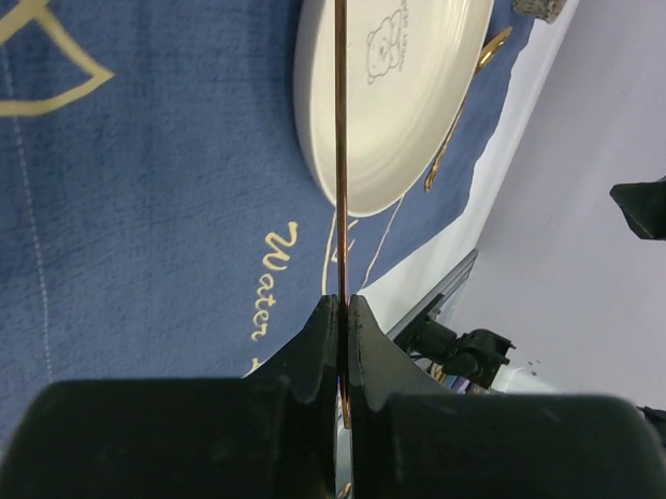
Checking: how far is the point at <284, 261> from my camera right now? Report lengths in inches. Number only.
10.3
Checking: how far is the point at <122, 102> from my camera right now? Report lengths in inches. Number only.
5.4
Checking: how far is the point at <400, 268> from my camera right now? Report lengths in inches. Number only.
19.4
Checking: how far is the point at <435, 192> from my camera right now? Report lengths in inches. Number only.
18.1
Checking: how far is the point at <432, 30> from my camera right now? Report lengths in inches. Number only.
11.0
